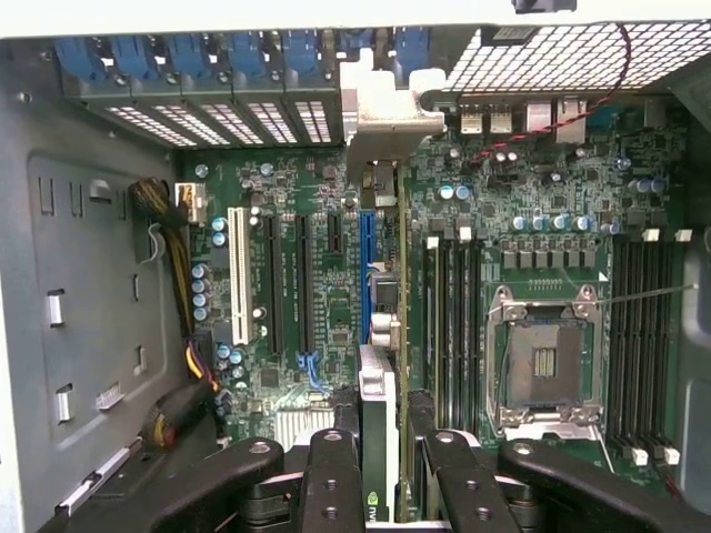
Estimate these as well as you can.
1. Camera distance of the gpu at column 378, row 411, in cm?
12.9 cm.
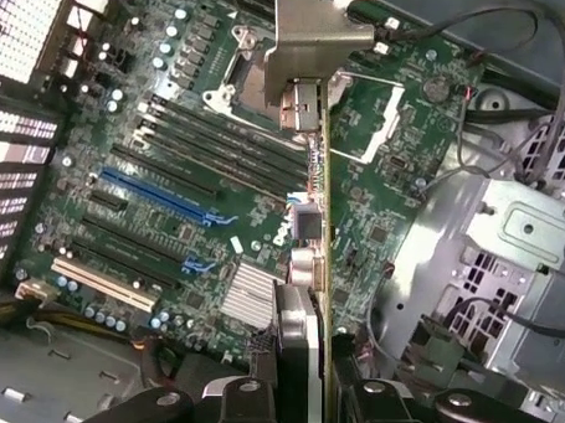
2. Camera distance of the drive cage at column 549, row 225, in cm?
31.7 cm.
